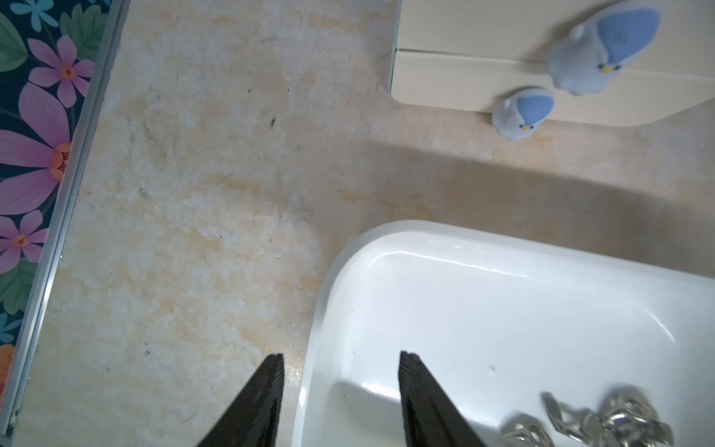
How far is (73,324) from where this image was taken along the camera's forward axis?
0.715 feet

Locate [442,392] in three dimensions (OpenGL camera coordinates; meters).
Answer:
(0.028, -0.046, -0.073)

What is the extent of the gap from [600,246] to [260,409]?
8.98 inches

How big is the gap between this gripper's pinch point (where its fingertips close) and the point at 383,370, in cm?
10.6

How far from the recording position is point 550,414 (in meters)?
0.17

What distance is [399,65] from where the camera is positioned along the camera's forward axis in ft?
0.49

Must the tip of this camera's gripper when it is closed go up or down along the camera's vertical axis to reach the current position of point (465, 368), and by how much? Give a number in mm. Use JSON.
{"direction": "down", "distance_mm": 46}

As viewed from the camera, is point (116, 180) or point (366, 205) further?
point (116, 180)

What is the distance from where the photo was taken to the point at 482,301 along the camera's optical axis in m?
0.18

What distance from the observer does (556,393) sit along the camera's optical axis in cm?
17.3

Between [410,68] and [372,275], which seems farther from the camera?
[372,275]

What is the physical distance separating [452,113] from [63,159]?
371 millimetres

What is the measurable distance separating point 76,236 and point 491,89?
1.145ft

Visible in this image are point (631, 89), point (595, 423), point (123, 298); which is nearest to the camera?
point (631, 89)

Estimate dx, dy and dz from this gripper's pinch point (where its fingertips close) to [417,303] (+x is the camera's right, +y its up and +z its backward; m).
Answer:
(0.050, -0.004, -0.088)

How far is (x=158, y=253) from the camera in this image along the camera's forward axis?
21.2cm

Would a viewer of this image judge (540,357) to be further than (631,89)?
Yes

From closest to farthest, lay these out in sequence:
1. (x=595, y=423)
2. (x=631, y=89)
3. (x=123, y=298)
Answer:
(x=631, y=89)
(x=595, y=423)
(x=123, y=298)

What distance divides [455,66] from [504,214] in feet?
0.33

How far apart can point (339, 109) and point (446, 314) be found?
0.17 metres

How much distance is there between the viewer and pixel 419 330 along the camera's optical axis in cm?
18.3

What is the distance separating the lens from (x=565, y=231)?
177mm

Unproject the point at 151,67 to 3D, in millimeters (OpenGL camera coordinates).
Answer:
(-174, 130, -221)

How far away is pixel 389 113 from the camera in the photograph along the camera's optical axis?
0.19 meters

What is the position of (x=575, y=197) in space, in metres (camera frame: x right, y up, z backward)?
(0.161, 0.017, -0.177)

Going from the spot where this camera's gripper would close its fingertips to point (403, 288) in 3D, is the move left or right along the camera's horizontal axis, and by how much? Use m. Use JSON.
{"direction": "right", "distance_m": 0.041}

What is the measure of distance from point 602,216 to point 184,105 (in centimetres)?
33.4
